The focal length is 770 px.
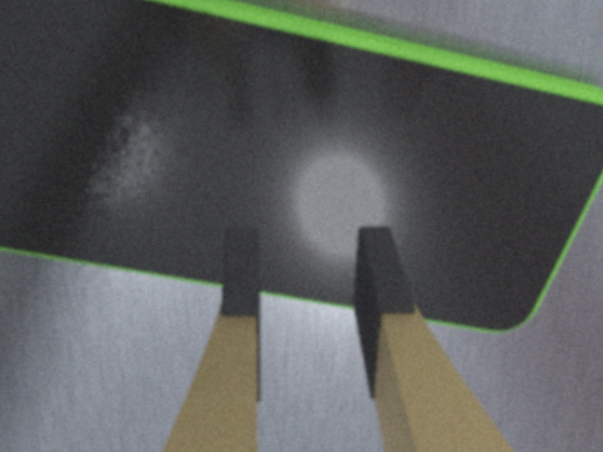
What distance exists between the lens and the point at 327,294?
0.206 m

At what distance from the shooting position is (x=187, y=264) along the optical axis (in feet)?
0.647

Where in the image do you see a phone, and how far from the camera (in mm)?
(266, 142), 180 mm

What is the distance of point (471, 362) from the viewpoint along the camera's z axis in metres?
0.235

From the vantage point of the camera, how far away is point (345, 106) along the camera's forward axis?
0.176m

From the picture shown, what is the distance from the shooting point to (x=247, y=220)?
0.628 feet

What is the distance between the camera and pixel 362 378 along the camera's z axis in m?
0.235
